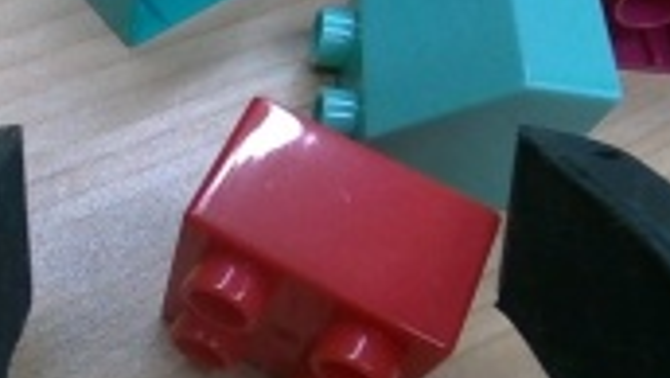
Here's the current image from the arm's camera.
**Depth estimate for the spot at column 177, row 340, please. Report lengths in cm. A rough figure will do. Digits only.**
11

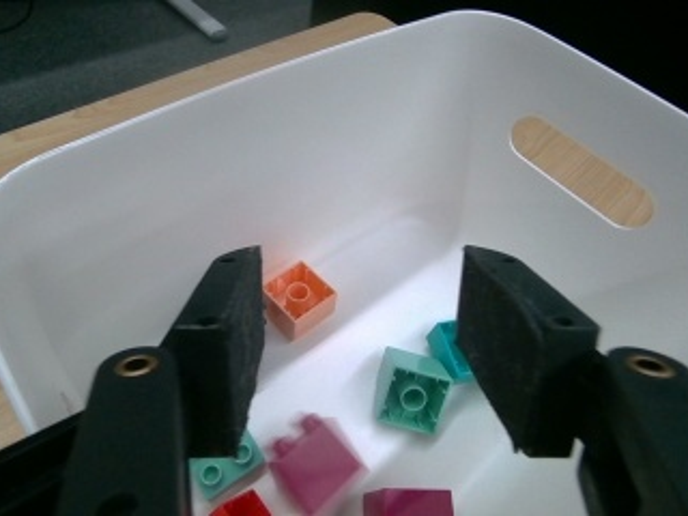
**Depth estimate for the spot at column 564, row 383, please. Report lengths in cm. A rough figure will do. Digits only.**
7

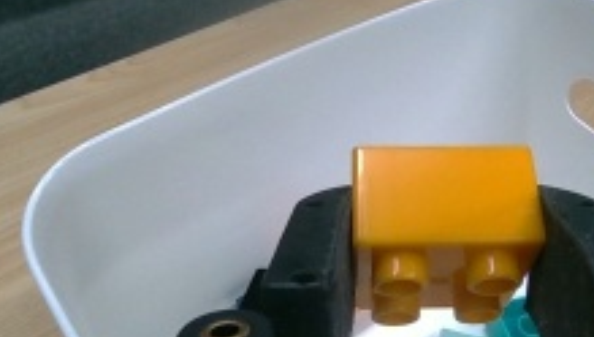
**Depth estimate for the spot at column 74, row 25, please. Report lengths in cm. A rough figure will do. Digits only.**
155

